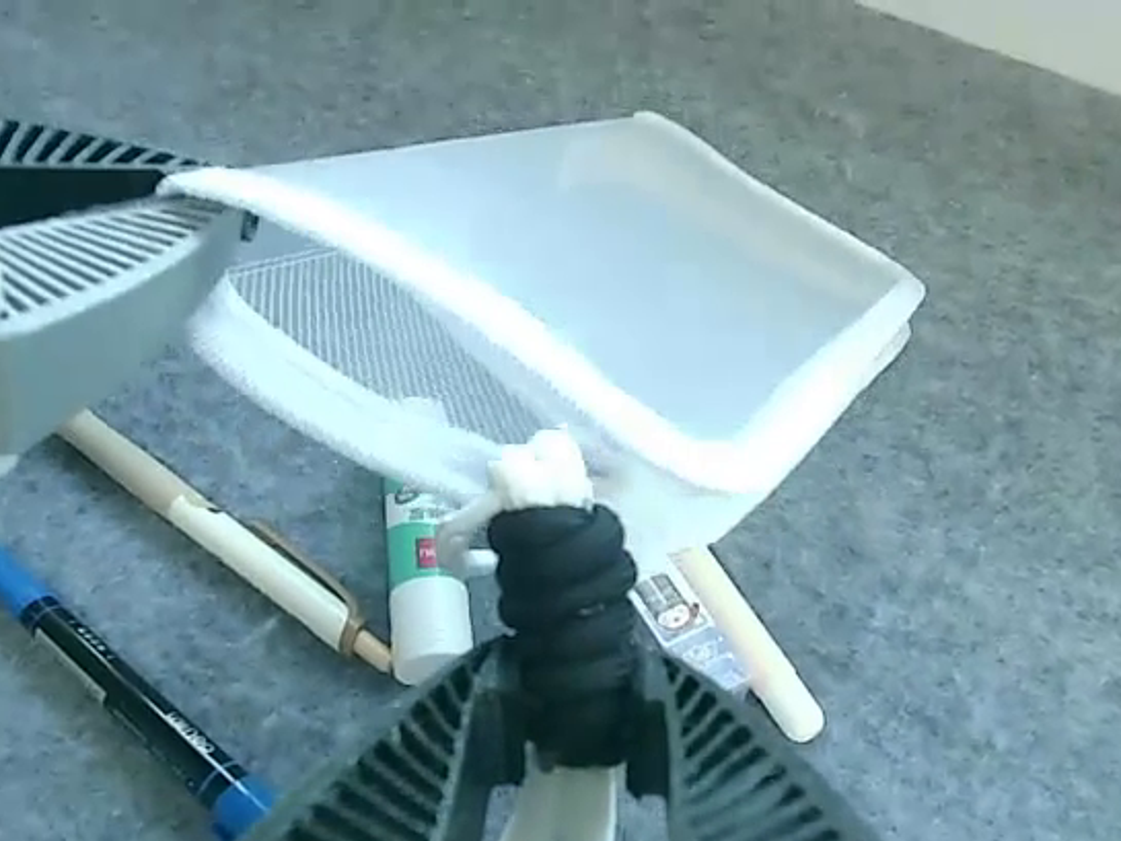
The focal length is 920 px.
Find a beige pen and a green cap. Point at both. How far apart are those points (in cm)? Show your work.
Beige pen: pixel (212, 539), depth ≈ 24.5 cm
Green cap: pixel (420, 587), depth ≈ 23.1 cm
Gap across the image ≈ 5.8 cm
Depth gap = 24.5 - 23.1 = 1.4 cm
Straight-line distance = √(gap across the image² + depth gap²) = √(5.8² + 1.4²) = 6.0 cm
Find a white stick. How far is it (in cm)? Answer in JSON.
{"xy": [749, 654], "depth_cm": 23.6}
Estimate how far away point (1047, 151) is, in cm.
39.0
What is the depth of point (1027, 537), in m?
0.27
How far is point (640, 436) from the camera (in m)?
0.14
